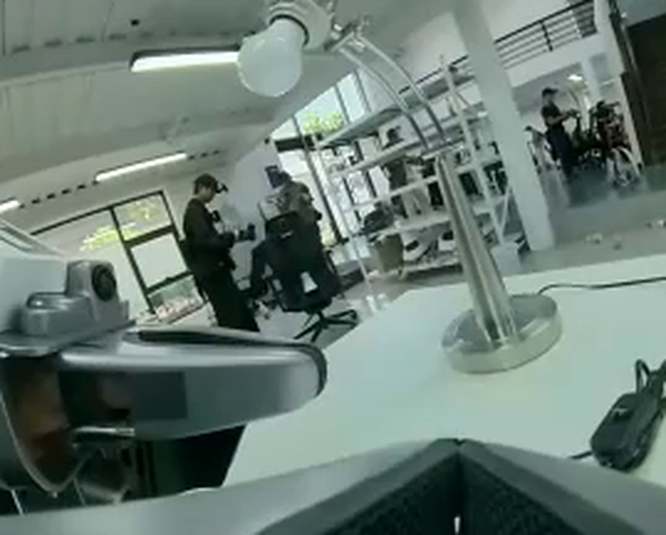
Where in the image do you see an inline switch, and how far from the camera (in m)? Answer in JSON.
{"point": [630, 419], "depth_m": 0.16}
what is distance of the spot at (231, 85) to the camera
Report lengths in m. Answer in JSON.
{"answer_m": 4.52}
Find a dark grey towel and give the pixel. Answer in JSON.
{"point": null}
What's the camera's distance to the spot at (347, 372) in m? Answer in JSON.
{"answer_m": 0.55}
